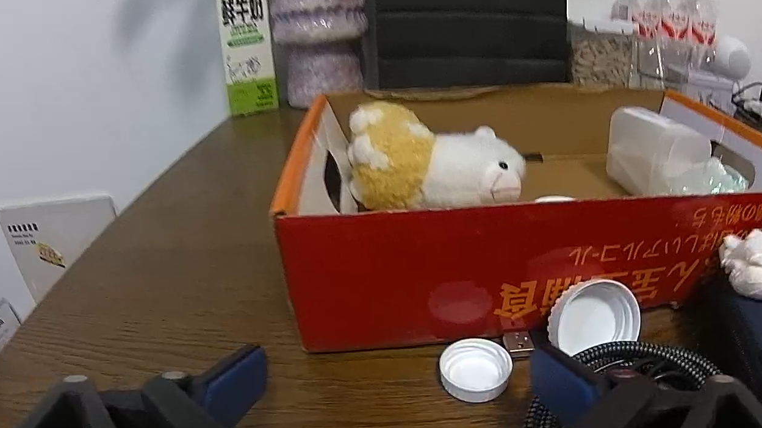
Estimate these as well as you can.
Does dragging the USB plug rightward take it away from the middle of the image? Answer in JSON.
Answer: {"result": "yes"}
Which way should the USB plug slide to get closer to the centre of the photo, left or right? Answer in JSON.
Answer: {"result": "left"}
